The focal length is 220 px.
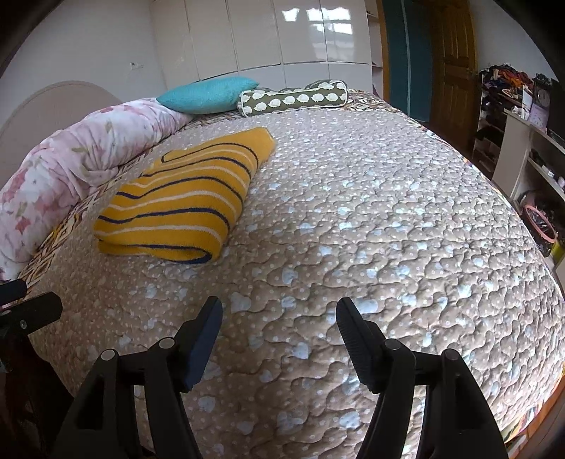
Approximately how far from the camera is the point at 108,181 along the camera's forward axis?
0.53 meters

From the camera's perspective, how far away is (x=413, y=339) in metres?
0.13

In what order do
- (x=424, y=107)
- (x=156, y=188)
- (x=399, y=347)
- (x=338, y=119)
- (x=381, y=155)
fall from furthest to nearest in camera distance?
(x=424, y=107)
(x=338, y=119)
(x=381, y=155)
(x=156, y=188)
(x=399, y=347)

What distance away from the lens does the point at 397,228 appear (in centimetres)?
20.3

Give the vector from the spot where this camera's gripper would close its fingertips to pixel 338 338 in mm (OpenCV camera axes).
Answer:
(41, 31, 11)

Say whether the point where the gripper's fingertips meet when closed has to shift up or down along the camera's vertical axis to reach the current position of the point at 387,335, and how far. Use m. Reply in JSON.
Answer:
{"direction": "down", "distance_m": 0.030}

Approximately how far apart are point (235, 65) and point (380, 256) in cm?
228.1

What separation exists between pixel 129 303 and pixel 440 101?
11.183 ft

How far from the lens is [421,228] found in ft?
0.66

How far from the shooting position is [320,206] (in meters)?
0.24

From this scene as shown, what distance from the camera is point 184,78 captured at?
1633 mm

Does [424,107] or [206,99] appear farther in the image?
[424,107]

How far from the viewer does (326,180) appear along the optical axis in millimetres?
288

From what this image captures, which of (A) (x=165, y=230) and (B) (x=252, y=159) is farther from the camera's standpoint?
(B) (x=252, y=159)

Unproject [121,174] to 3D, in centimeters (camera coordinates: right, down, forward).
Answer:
(-50.4, -22.1, 53.7)

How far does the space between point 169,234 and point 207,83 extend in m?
0.84

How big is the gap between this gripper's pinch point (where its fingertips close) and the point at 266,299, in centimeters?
4.2

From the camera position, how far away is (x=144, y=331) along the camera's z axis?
156 millimetres

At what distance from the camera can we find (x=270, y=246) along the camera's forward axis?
208mm

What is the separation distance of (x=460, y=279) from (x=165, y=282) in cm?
28.3

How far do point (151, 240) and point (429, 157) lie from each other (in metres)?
0.47

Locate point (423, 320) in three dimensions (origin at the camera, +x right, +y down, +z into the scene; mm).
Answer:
(112, 59, 133)

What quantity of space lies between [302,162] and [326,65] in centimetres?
199.8

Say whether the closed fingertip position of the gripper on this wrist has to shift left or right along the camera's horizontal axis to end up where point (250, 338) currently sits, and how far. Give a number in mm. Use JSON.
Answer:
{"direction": "left", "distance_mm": 22}

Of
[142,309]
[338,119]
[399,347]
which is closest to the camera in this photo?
[399,347]

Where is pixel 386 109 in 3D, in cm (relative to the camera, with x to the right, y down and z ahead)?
(42.5, -52.9, 66.1)

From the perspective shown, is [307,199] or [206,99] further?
[206,99]
